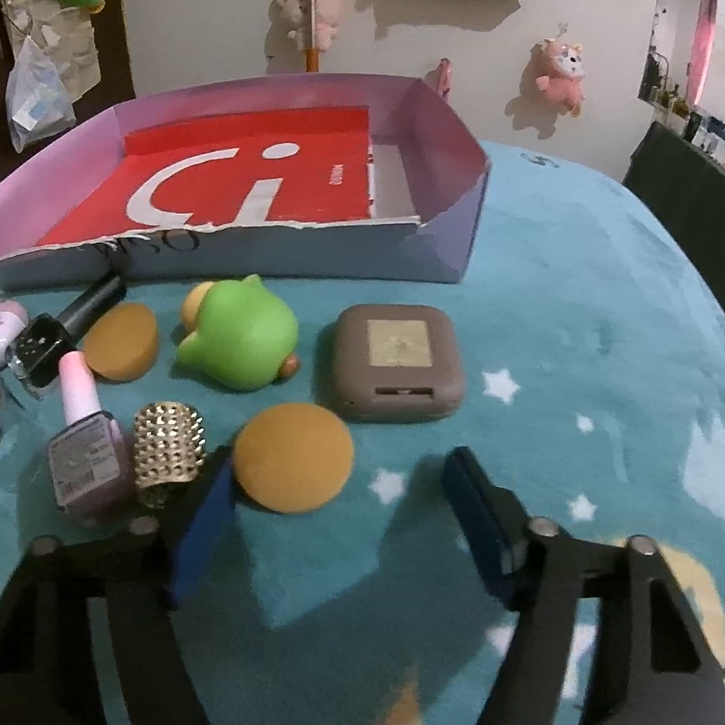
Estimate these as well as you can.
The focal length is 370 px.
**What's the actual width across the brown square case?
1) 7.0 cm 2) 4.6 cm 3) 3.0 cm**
2

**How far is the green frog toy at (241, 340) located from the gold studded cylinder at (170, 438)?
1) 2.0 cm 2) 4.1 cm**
2

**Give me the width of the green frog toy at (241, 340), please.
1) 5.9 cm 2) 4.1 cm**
2

